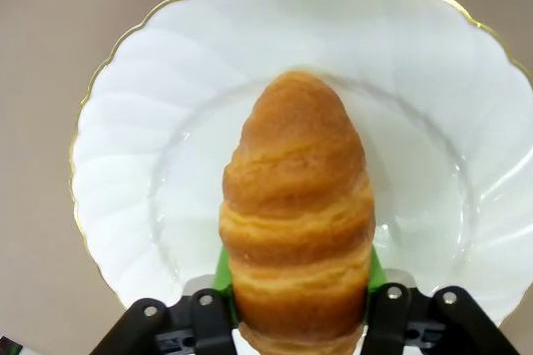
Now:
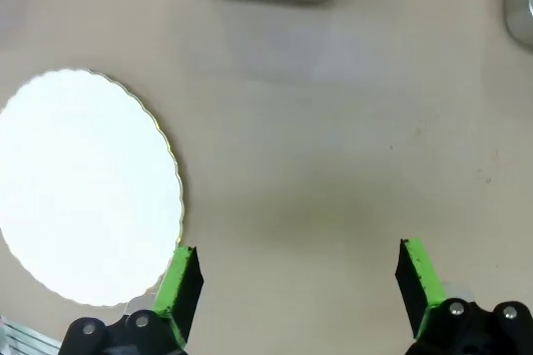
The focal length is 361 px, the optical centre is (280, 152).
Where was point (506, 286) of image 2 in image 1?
out of view
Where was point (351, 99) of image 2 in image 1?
out of view
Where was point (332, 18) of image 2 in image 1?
out of view
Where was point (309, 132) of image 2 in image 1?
out of view
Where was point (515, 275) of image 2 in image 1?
out of view
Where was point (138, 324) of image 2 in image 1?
on the gripper
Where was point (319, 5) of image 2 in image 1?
out of view
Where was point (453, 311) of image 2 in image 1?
on the gripper
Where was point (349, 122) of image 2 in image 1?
out of view
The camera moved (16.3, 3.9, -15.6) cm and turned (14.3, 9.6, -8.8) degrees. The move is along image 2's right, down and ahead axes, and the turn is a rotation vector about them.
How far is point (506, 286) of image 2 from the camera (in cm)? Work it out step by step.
Same point in image 1: out of view, so can't triangulate
Depth by eye ≈ 29.5 cm
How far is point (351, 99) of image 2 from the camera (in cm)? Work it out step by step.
Same point in image 1: out of view, so can't triangulate
Depth by eye ≈ 27.8 cm
